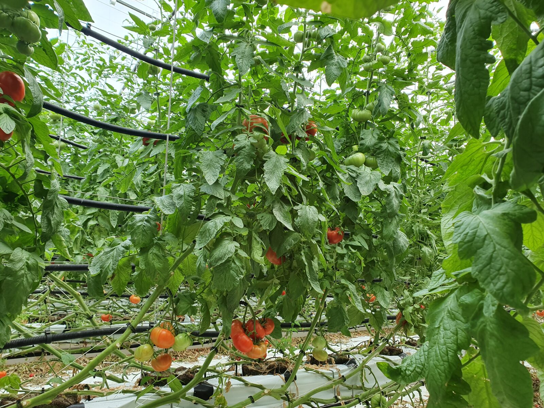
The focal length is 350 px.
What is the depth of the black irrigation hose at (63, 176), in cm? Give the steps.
Edges: (35, 170), (84, 179)
Real span ≈ 14.0 cm
Apparent span = sqrt((84 - 35)^2 + (179 - 170)^2) = 50 px
Depth = focal length * real span / apparent span = 350 * 14.0 / 50 = 98.0 cm
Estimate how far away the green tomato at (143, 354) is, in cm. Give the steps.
Edges: (133, 352), (153, 352)
Real span ≈ 6.4 cm
Apparent span = 153 - 133 = 20 px
Depth = focal length * real span / apparent span = 350 * 6.4 / 20 = 112.0 cm
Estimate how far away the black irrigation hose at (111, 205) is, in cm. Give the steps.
Edges: (63, 198), (149, 209)
Real span ≈ 26.2 cm
Apparent span = sqrt((149 - 63)^2 + (209 - 198)^2) = 87 px
Depth = focal length * real span / apparent span = 350 * 26.2 / 87 = 105.4 cm
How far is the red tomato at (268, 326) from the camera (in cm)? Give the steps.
Edges: (268, 317), (268, 335)
Real span ≈ 6.5 cm
Apparent span = 335 - 317 = 18 px
Depth = focal length * real span / apparent span = 350 * 6.5 / 18 = 126.4 cm
